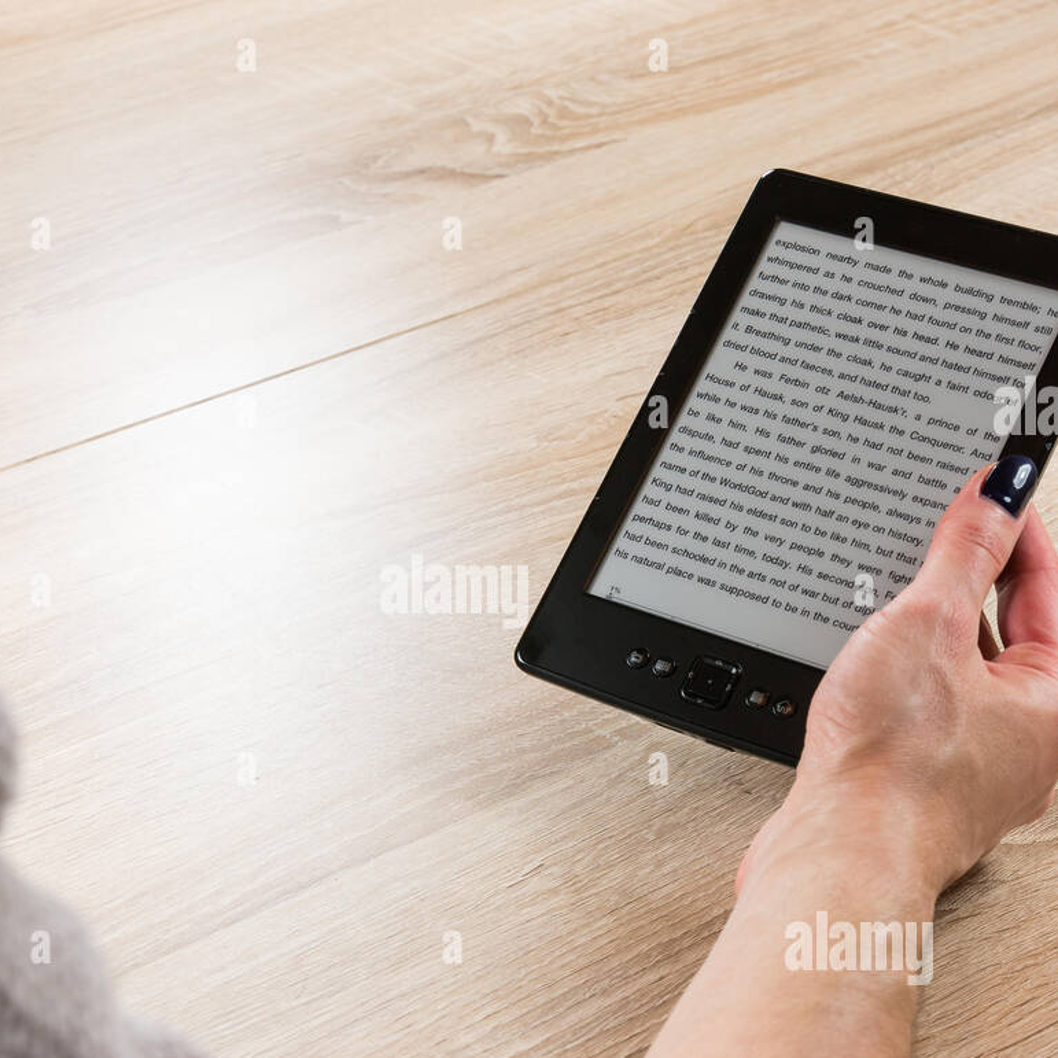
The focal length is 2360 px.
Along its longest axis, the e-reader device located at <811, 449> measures 17 cm.
